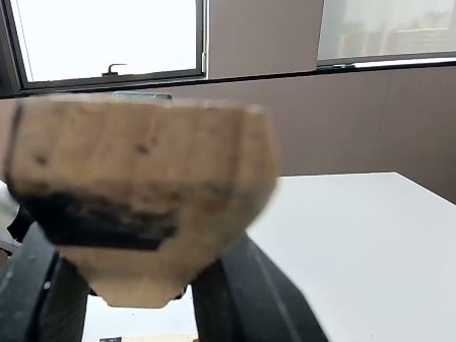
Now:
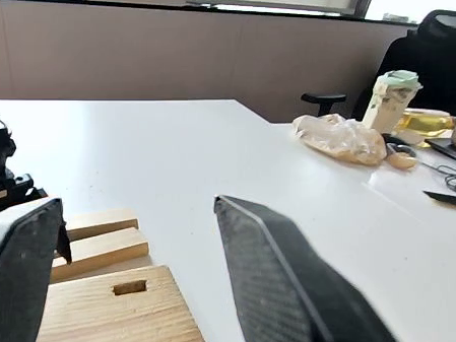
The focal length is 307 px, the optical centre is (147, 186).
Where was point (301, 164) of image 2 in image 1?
out of view
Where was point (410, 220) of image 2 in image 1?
out of view
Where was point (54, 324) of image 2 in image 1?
out of view
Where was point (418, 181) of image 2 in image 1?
out of view
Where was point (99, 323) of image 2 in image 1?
out of view
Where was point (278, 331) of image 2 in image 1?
on the gripper
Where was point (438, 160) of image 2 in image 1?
out of view
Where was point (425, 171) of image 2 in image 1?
out of view
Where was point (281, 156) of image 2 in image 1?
out of view
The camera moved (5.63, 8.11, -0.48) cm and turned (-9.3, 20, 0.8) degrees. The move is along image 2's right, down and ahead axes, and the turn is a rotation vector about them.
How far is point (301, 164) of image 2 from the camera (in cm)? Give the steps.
In image 1: out of view, so can't triangulate
Depth by eye ≈ 62.2 cm
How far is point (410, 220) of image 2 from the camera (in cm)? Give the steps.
In image 1: out of view, so can't triangulate
Depth by eye ≈ 48.5 cm
